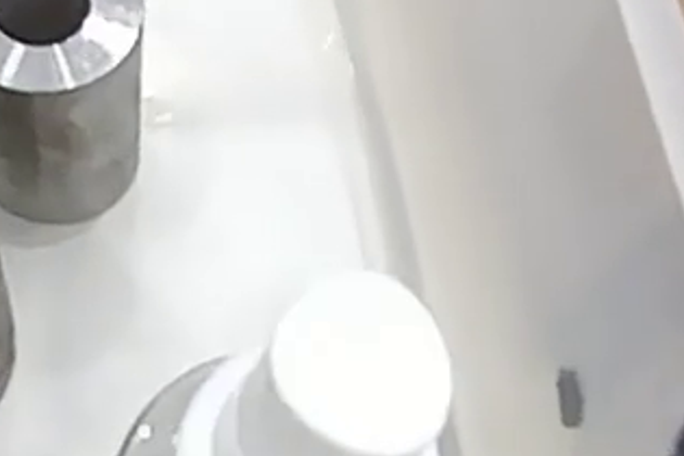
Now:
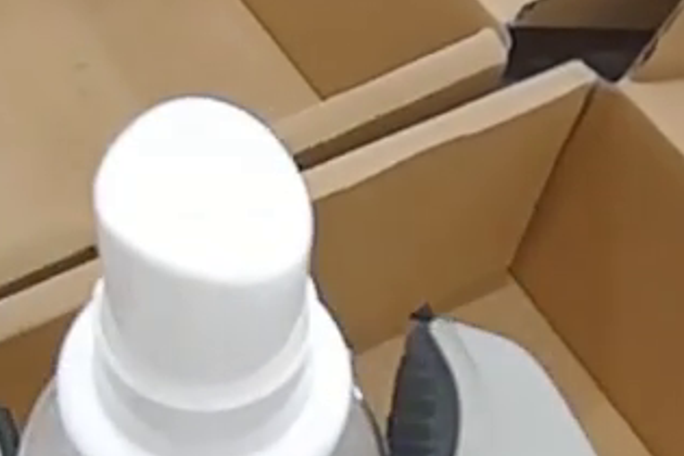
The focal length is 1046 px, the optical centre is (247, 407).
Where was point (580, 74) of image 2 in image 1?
out of view
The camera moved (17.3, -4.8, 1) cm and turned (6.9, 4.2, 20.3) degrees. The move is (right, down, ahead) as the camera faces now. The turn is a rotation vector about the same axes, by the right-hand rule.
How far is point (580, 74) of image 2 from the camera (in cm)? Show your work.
Same point in image 1: out of view, so can't triangulate
Estimated depth: about 21.3 cm
